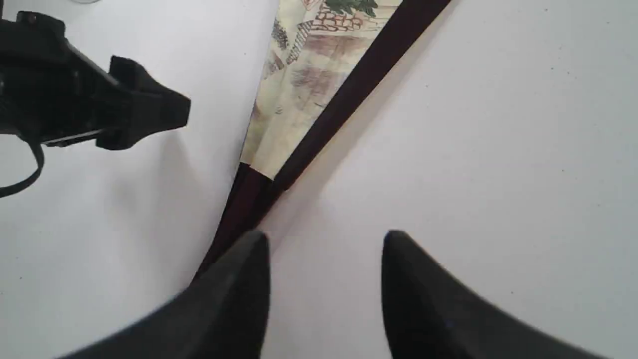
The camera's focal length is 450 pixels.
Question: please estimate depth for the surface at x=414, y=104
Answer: 30.0 cm, roughly.

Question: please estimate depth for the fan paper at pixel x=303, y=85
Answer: 32.3 cm, roughly.

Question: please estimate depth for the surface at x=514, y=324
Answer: 7.1 cm, roughly.

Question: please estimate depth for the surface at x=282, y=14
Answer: 36.1 cm, roughly.

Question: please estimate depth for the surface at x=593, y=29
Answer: 25.9 cm, roughly.

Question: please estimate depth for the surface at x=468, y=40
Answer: 29.2 cm, roughly.

